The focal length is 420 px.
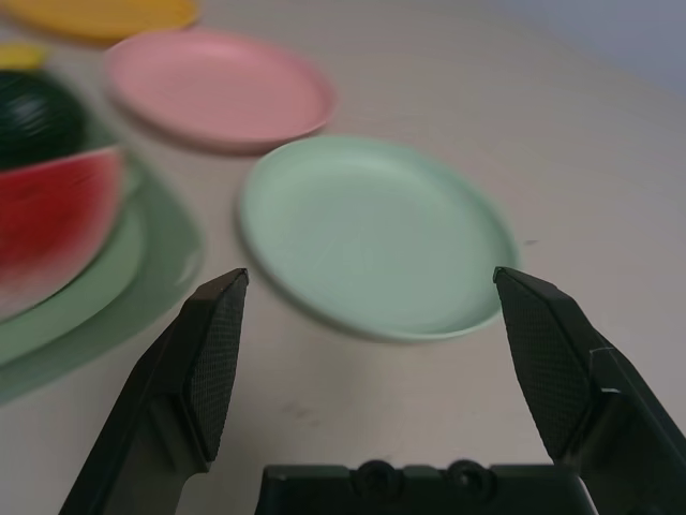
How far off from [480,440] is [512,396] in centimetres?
3.7

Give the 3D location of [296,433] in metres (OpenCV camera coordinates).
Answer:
(-0.019, 0.081, 0.193)

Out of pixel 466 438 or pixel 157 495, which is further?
pixel 466 438

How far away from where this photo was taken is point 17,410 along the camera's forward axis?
172 millimetres

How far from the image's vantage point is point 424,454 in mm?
200

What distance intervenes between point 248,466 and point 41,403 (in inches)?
3.58

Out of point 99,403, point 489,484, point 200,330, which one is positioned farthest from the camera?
point 99,403

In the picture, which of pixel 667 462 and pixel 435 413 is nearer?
pixel 667 462

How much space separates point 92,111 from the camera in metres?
0.311

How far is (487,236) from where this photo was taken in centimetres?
29.6

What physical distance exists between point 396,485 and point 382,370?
6.55 inches

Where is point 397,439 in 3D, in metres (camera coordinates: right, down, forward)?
(0.029, 0.088, 0.202)

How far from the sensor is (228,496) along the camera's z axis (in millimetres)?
172

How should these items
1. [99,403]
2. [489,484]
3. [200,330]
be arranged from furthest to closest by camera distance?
1. [99,403]
2. [200,330]
3. [489,484]

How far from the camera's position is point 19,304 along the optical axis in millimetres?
194

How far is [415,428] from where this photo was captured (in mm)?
208

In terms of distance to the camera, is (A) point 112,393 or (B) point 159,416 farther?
(A) point 112,393

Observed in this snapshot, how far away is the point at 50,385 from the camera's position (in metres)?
0.182

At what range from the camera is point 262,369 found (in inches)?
8.21

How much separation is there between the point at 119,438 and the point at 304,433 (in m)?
0.137

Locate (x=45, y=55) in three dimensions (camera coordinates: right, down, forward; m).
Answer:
(-0.239, -0.165, 0.343)

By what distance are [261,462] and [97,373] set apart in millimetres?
84
